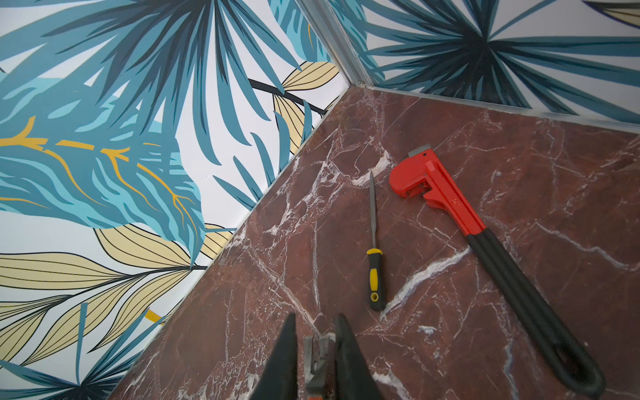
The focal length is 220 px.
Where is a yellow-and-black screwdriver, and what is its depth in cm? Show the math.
Pixel: (374, 253)
Edges: (370, 171), (378, 311)
Size in pixels = √((378 - 370)² + (311 - 171)²) = 140 px
True size ≈ 17.5 cm
Distance = focal length × true size / size in pixels = 220 × 17.5 / 140 = 27.5 cm
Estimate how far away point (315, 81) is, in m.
0.476
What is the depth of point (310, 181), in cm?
40.8
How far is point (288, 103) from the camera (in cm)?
46.8
